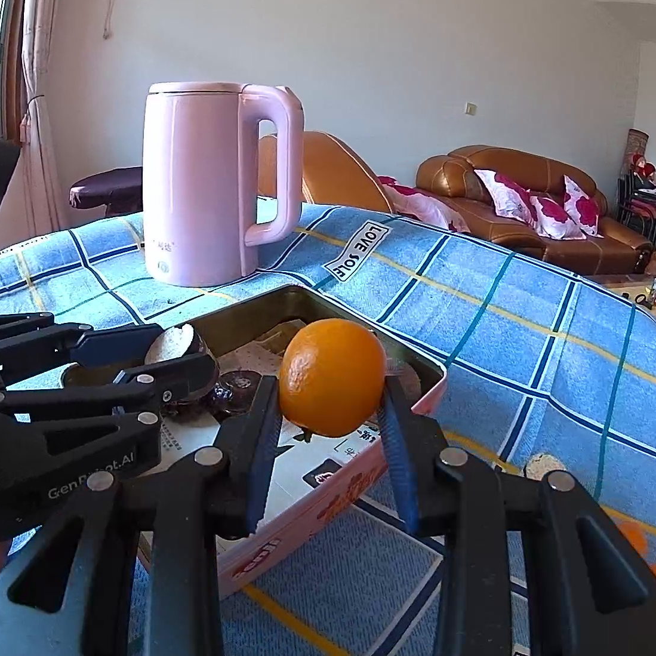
Prompt: With +z pointing forward from the camera, does the orange at (333, 363) have the greater z coordinate compared with the pink kettle at (201, 129)?
Response: no

Prompt: Knock the orange at (333, 363) into the pink kettle at (201, 129): which way does the pink kettle at (201, 129) go on camera, right or left?
Response: left

Prompt: If crop_x is updated from the pink kettle at (201, 129)'s center x to the orange at (333, 363)'s center x, does the crop move toward the left or right?
Response: right

Prompt: If rows were numbered upward starting from the bottom edge, which of the orange at (333, 363) or the pink kettle at (201, 129) would be in a higher-numbered row?
Response: the pink kettle

